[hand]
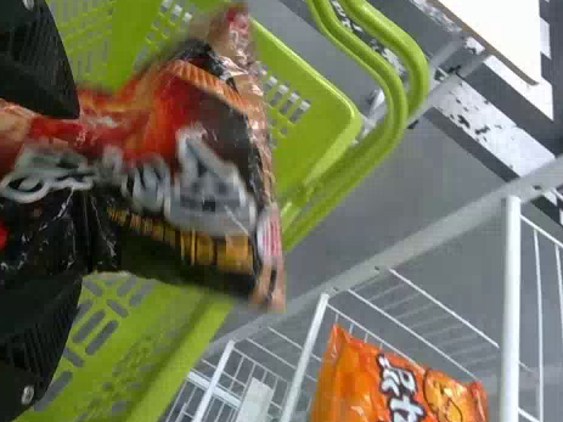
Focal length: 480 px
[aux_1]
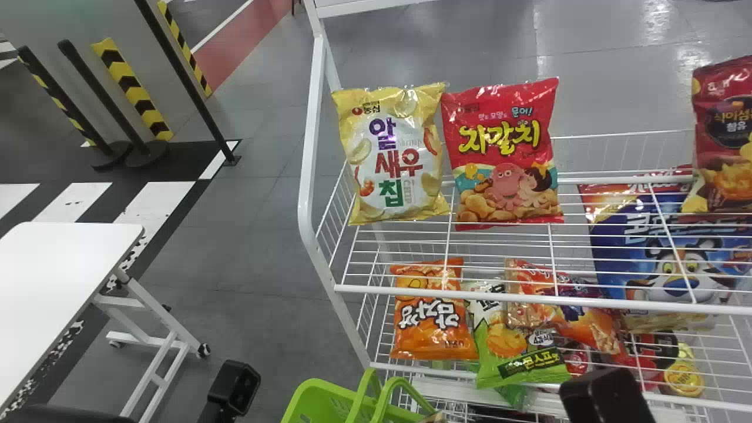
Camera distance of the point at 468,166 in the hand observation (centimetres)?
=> 220.0
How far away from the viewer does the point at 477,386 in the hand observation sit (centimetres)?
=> 59.6
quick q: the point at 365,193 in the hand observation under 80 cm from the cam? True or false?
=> false
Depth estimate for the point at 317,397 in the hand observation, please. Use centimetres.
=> 51.7
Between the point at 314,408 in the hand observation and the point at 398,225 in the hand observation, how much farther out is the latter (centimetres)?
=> 128.7
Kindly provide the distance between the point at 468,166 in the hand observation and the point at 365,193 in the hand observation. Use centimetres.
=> 67.3
